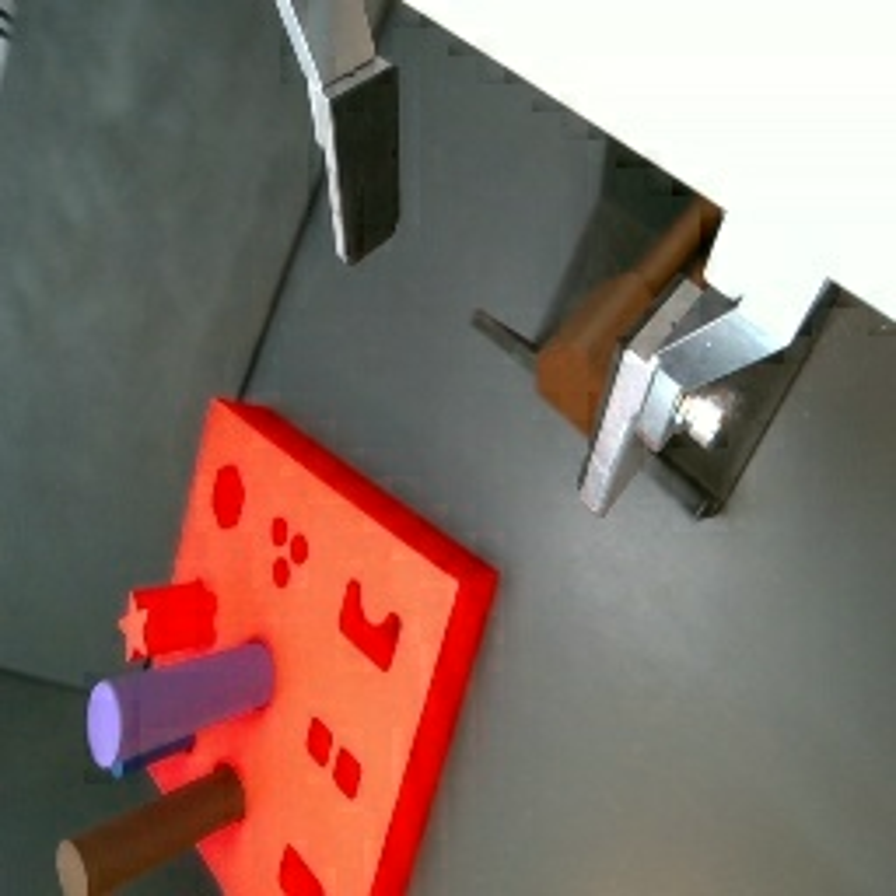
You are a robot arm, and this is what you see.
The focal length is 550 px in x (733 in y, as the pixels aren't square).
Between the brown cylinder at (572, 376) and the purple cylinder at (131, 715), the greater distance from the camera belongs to the purple cylinder.
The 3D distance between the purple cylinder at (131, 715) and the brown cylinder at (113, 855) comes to 7.0 centimetres.
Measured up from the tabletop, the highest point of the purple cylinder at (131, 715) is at 15.0 centimetres.
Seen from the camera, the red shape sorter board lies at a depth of 31.7 centimetres.
